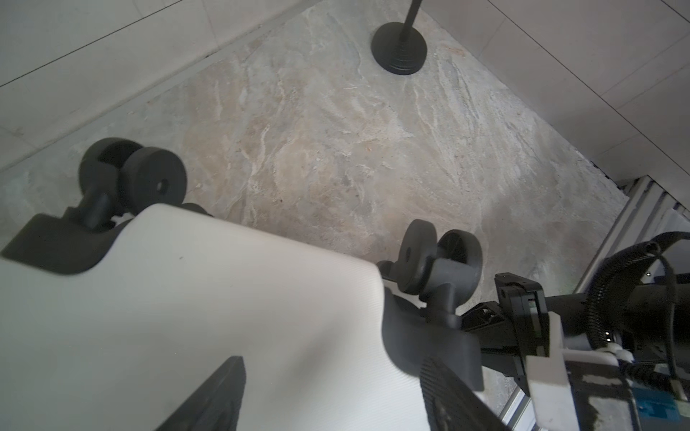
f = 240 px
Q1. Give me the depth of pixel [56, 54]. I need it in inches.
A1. approximately 12.9 inches

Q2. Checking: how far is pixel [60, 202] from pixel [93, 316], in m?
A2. approximately 0.304 meters

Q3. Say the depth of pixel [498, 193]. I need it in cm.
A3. approximately 43.5 centimeters

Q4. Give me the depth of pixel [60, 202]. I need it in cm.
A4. approximately 33.2 centimeters

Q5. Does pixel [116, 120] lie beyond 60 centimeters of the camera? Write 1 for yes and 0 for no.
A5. 0

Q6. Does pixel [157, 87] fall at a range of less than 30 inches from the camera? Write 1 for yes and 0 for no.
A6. 1

